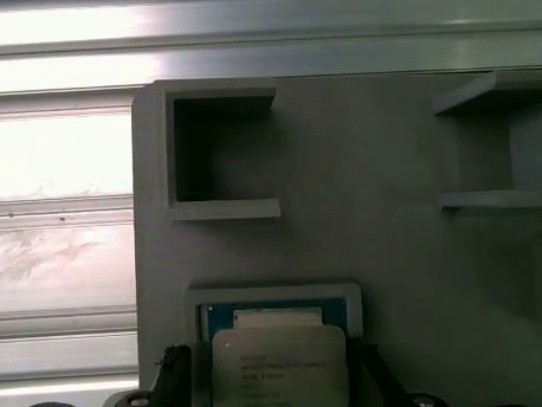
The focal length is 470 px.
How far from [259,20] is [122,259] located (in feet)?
0.33

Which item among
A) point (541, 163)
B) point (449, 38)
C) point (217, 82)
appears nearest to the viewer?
point (217, 82)

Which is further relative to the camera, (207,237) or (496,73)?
(207,237)

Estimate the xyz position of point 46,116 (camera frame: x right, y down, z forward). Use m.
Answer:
(-0.082, -0.032, 0.166)

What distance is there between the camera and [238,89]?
129 millimetres

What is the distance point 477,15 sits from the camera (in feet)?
0.58

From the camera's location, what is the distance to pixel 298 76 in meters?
0.17

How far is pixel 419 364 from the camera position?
0.561 ft

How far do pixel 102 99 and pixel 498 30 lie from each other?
0.496ft

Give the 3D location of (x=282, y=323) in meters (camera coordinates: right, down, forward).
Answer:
(0.003, 0.038, 0.152)

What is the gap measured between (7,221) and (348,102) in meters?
0.13

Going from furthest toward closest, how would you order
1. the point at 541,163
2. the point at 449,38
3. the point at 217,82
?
the point at 449,38
the point at 541,163
the point at 217,82

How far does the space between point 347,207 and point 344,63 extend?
0.05 m

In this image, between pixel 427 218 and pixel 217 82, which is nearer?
pixel 217 82

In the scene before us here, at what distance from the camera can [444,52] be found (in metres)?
0.18

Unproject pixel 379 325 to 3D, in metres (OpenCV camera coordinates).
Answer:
(0.038, 0.043, 0.169)

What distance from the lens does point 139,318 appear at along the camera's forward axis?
162mm

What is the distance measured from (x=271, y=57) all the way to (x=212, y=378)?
0.11 m

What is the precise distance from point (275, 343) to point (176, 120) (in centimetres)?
7.5

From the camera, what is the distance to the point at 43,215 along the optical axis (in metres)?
0.17

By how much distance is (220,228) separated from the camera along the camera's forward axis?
164 millimetres

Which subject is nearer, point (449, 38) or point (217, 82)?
point (217, 82)

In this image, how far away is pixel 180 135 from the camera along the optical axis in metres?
0.14
